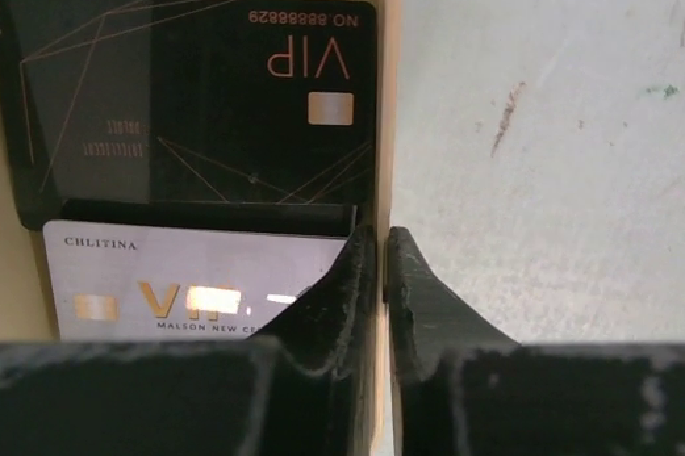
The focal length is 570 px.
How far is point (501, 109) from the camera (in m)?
0.163
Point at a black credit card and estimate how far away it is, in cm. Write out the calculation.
Pixel: (189, 101)
Opposite edges: (1, 108), (375, 113)
Span in the image = sqrt((375 - 1)**2 + (113 - 108)**2) = 374 px
Real span ~ 9.3 cm
Distance from the camera = focal length * real span / span in the image = 570 * 9.3 / 374 = 14.2 cm
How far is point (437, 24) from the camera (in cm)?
15.0
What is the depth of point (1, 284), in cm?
15.2
